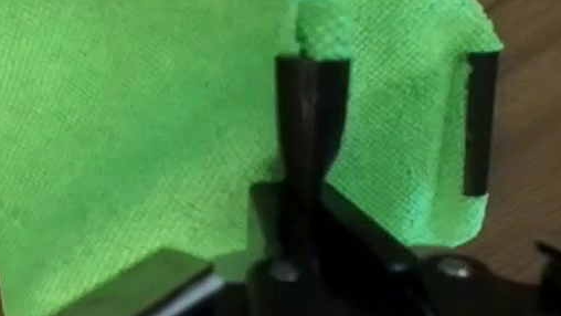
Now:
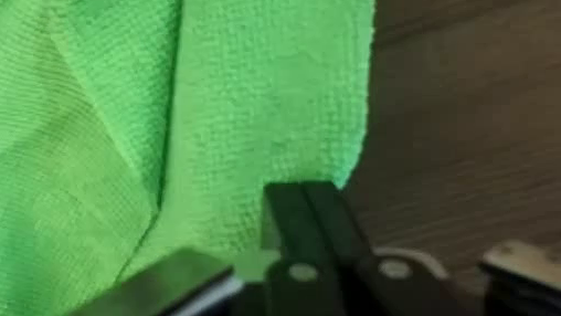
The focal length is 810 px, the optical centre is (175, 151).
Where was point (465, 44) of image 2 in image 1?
[501, 98]
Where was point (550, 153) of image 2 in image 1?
out of view
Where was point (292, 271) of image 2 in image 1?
on the gripper
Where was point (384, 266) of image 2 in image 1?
on the gripper
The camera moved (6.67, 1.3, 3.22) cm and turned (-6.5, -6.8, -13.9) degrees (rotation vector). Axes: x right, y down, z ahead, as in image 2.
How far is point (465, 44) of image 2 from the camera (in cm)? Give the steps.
Same point in image 1: (501, 98)
Lens distortion: small
With the camera's turn undone = (501, 98) rotated by (6.5, 6.8, 13.9) degrees = (637, 98)
Parallax in x = 637 - 465 = 172 px
Pixels from centre = 637 - 175 = 462 px
Depth = (focal length * move right - pixels from centre * move ahead) / parallax = (810 * 6.67 - 462 * 3.22) / 172 = (5402.7 - 1487.64) / 172 = 3915.06 / 172 = 22.8 cm
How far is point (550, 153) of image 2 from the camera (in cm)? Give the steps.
Same point in image 1: out of view, so can't triangulate
Depth ≈ 24.0 cm
